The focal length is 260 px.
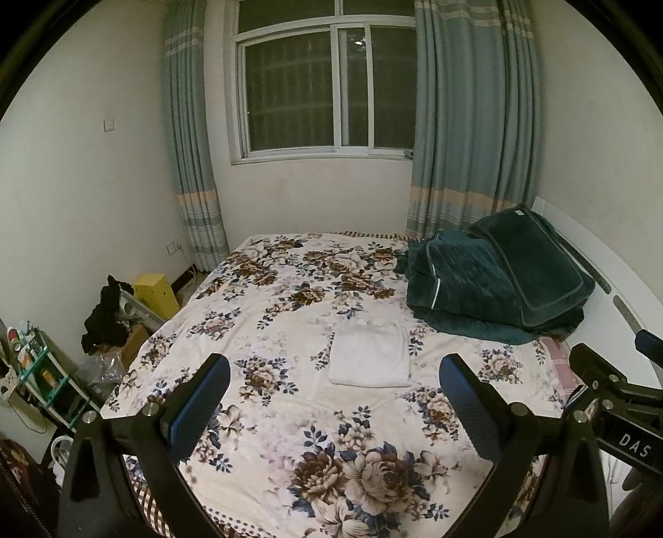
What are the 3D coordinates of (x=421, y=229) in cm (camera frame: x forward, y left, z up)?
(150.7, -55.6, 33.4)

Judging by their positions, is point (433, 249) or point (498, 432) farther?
point (433, 249)

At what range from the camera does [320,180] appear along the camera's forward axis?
158.7 centimetres

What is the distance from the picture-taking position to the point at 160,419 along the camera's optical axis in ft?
0.22

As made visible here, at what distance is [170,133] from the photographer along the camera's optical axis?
135.8cm

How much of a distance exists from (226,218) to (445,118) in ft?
5.68

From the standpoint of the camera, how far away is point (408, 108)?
1.26m

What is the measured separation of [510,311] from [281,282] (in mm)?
958

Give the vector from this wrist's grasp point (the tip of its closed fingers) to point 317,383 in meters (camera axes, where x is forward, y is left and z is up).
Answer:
(0.580, 0.044, -0.262)

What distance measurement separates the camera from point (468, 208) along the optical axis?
1411 mm

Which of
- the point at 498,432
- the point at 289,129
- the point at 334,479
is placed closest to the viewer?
the point at 498,432

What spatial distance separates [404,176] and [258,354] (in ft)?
4.29

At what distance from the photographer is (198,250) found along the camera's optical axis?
6.346 feet

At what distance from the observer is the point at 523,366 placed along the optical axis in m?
0.69

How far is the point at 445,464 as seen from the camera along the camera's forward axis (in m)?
0.47

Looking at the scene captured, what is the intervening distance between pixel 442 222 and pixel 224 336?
1.40m

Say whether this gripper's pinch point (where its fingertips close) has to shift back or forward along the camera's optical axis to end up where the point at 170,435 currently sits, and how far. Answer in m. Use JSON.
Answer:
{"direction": "back", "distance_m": 0.066}

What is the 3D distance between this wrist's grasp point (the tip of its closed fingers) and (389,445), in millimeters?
577

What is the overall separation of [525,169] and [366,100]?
1.09 metres

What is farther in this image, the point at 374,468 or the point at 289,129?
the point at 289,129

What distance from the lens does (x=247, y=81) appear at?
1369 mm

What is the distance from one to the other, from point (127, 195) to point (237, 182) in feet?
2.79

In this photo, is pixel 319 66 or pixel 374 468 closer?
pixel 374 468

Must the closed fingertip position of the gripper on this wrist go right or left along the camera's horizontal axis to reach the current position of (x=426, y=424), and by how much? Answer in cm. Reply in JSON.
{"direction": "right", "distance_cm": 25.4}

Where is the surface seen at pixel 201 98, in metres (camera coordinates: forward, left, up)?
(1.283, 0.942, 1.320)

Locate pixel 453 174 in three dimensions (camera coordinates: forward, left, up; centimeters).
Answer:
(131.0, -72.8, 65.0)

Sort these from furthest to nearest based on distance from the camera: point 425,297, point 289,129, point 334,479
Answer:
point 289,129 → point 425,297 → point 334,479
